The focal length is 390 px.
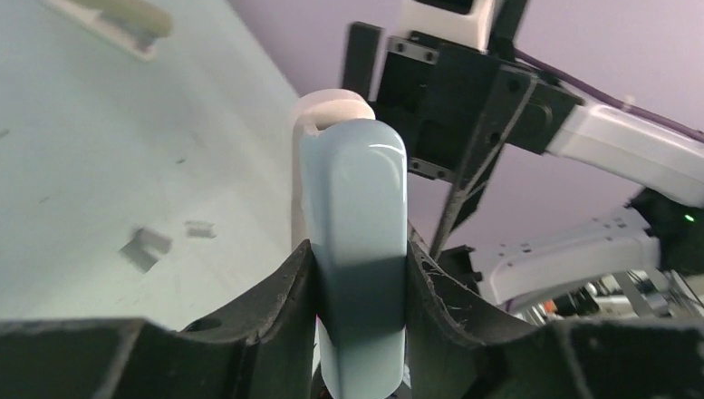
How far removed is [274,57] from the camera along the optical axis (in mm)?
758

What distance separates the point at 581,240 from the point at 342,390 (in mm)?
395

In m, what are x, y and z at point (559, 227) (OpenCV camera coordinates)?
(0.409, 0.055, 0.748)

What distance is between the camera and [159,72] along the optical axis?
0.453 meters

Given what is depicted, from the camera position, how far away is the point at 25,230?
0.861 feet

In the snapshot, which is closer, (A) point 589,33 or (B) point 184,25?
(B) point 184,25

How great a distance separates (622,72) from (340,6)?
490 mm

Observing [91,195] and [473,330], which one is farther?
[91,195]

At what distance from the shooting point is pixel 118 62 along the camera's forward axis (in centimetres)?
41.1

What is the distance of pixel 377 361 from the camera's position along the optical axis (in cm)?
12.8

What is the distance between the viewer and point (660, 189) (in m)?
0.359

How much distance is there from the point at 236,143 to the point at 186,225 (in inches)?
6.36

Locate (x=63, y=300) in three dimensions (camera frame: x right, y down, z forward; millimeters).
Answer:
(-188, 66, 258)

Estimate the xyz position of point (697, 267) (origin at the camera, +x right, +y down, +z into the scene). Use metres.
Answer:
(0.352, 0.069, 0.381)

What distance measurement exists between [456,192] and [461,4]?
0.376 feet

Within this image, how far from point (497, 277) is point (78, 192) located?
0.416m

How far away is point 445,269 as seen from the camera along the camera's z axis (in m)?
0.479

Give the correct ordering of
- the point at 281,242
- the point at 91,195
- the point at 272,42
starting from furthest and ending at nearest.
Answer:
the point at 272,42 > the point at 281,242 > the point at 91,195

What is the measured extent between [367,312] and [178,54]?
0.493 meters

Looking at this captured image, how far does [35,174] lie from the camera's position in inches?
11.30

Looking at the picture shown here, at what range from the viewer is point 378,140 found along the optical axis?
10.5 cm

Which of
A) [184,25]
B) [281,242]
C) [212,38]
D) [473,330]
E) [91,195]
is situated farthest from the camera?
[212,38]

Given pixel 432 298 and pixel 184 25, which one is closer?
pixel 432 298
